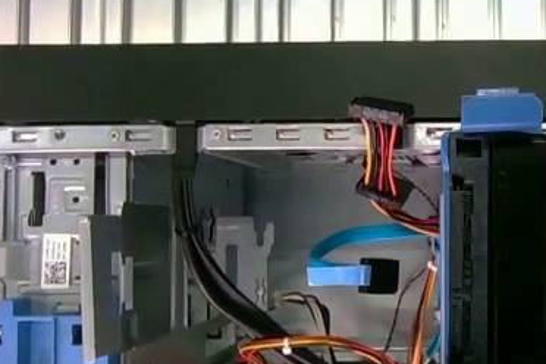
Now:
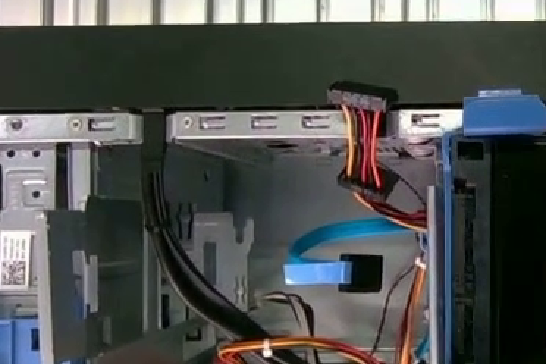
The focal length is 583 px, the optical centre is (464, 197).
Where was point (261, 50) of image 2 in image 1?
[286, 68]
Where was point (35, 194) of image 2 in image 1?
[75, 200]
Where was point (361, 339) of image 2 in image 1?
[375, 339]
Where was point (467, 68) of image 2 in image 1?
[478, 83]
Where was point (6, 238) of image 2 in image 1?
[48, 240]
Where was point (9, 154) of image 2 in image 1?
[52, 162]
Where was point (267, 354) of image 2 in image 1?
[287, 352]
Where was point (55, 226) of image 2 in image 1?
[95, 230]
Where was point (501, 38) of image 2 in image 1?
[509, 56]
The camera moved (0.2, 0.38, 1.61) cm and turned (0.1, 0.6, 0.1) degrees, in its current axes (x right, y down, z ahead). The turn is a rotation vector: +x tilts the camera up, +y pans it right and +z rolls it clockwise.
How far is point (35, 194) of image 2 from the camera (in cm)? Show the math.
Same point in image 1: (75, 200)
Lens distortion: too large to triangulate
Estimated depth ≈ 25.1 cm
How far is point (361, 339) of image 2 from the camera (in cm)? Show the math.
Same point in image 1: (375, 339)
Lens distortion: small
Corrected for the turn = (375, 339) rotated by (-0.1, -0.6, -0.1) degrees = (369, 340)
Disparity in x = 369 - 361 = 8 px, too small to triangulate
Estimated depth ≈ 41.5 cm
